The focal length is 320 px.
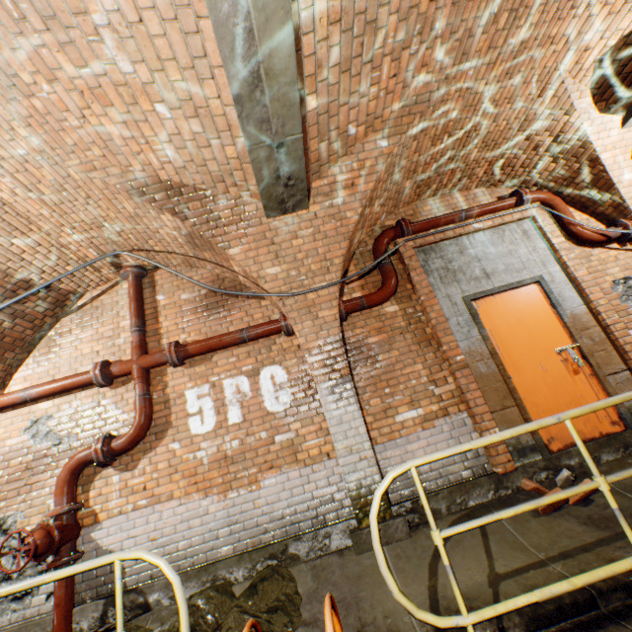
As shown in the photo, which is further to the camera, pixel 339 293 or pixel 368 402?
pixel 339 293

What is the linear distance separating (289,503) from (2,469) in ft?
12.2

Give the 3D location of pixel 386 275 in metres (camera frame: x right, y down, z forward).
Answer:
(1.04, -0.61, 4.67)

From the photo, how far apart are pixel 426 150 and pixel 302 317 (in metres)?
2.84

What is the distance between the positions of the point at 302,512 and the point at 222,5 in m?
4.69

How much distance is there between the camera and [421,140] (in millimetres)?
4105

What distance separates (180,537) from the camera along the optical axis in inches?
146

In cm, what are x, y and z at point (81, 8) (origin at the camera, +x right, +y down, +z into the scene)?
(-159, -209, 214)

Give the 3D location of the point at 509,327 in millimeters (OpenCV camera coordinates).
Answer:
(2701, 159, 4422)

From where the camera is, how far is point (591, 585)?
90.4 inches

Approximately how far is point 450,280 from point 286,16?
3679 millimetres

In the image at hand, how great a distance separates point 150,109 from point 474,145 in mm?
4157

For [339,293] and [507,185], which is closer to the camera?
[339,293]

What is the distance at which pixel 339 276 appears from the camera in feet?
14.3

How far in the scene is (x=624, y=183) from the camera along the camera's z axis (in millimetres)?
4613

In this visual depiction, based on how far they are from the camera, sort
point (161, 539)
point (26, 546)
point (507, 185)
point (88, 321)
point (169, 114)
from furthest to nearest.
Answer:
point (507, 185) → point (88, 321) → point (161, 539) → point (26, 546) → point (169, 114)

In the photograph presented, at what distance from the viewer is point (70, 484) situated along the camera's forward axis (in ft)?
12.5

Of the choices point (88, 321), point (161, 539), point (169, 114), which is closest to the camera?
point (169, 114)

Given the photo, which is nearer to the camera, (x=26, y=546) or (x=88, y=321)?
(x=26, y=546)

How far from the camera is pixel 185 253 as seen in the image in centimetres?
463

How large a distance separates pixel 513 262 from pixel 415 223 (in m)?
1.58

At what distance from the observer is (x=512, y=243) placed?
16.1 ft

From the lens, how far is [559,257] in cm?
473
